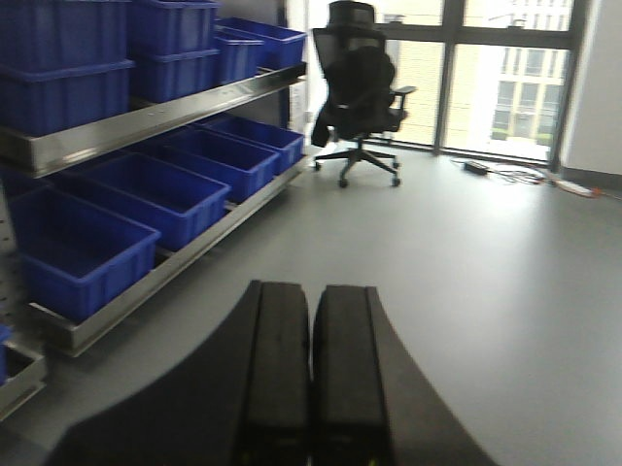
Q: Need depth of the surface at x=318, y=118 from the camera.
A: 9.2 feet
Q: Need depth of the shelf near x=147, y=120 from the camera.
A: 4.7 feet
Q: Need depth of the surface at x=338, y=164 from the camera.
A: 10.3 feet
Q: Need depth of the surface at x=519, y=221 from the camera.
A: 7.9 feet
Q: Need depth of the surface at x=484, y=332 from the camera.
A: 5.4 feet
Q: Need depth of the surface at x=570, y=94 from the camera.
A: 9.3 feet
